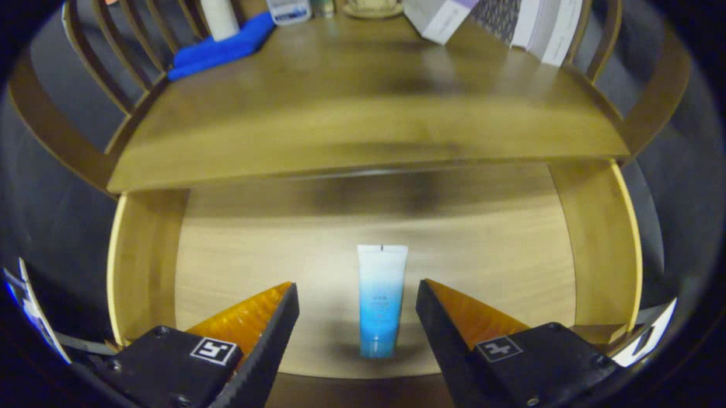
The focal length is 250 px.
I'd like the distance from the camera to the folded blue cloth at pixel (221, 49). Use centimetres.
=> 21.3 cm
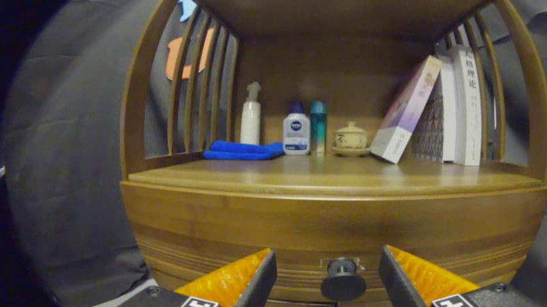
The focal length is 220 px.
I'd like the distance from the camera to the single dark drawer knob at pixel (343, 279). Use centimetres.
=> 13.5 cm
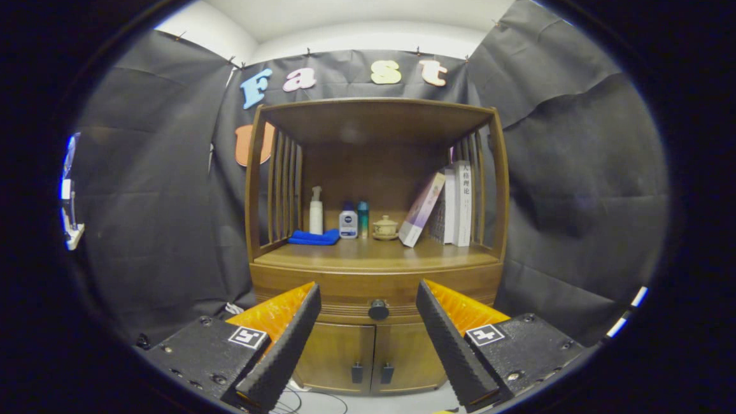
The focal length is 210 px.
I'd like the distance from the camera to the white spray bottle at pixel (316, 216). Use centimetres.
=> 66.5 cm
